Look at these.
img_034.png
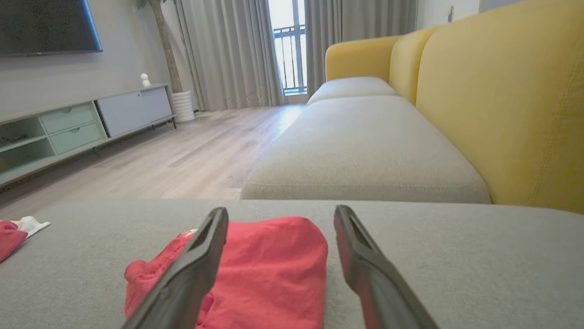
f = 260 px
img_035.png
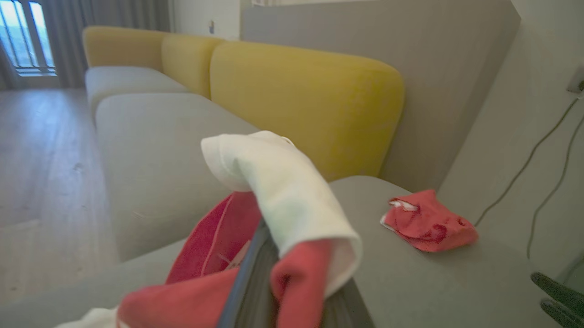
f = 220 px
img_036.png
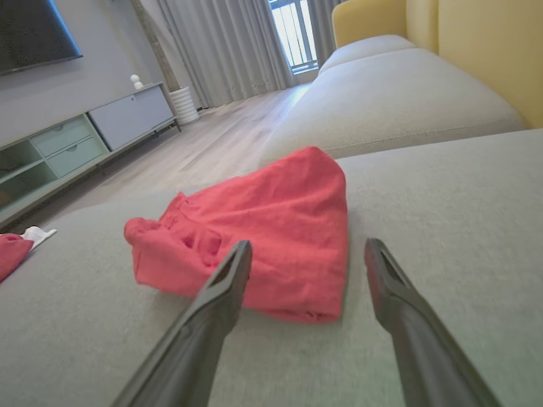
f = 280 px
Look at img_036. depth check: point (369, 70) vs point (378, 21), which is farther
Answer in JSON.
{"value": "point (378, 21)"}
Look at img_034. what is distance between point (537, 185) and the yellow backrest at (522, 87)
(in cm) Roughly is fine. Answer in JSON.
{"value_cm": 18}
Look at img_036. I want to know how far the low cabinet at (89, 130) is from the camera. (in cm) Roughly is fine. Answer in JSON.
{"value_cm": 226}
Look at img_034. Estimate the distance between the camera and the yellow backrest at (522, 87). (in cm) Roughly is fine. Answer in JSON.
{"value_cm": 51}
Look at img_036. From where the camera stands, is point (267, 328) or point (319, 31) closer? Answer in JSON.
{"value": "point (267, 328)"}
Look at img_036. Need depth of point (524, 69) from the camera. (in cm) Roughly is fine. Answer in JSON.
{"value_cm": 49}
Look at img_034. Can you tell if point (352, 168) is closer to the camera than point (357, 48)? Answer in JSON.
{"value": true}
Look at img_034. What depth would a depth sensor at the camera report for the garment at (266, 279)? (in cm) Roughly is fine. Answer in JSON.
{"value_cm": 21}
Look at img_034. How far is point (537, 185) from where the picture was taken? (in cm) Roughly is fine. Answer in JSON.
{"value_cm": 48}
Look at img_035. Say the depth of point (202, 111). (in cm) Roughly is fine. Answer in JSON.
{"value_cm": 104}
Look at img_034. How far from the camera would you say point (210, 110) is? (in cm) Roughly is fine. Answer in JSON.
{"value_cm": 405}
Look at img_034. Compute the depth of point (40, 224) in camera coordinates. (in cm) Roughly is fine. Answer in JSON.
{"value_cm": 45}
